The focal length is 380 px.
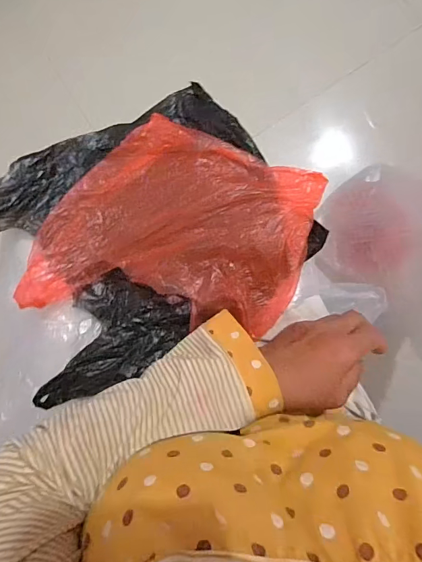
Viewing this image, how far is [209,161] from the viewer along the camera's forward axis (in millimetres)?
400

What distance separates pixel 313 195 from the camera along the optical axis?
1.244 ft

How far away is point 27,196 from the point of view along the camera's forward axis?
0.426 m

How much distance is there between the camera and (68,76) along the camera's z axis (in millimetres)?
1232

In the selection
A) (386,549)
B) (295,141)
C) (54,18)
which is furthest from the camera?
(295,141)

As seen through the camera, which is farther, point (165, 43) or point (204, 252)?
point (165, 43)

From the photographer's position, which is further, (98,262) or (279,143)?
(279,143)

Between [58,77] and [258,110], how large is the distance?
2.316 feet

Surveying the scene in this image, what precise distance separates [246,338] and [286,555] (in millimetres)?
167

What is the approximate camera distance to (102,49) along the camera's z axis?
1.197 m

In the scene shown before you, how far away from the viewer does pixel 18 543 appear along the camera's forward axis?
22.9cm

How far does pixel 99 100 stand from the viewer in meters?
1.322

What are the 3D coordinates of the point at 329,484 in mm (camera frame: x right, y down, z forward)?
(78, 133, 266)

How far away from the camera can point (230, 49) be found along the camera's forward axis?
1213mm

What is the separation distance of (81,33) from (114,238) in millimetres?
1103

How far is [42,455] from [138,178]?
0.928 feet

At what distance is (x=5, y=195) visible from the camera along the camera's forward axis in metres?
0.414

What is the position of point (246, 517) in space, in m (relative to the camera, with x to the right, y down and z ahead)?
(0.020, 0.137, 0.235)

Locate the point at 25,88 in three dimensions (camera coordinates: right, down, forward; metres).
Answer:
(-0.646, -0.675, 1.234)

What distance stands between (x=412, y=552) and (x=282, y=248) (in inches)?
9.41

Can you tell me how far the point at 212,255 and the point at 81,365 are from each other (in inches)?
7.04

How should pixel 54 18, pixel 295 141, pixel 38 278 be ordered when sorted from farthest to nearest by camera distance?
pixel 295 141
pixel 54 18
pixel 38 278

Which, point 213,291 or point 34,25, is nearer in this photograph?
point 213,291
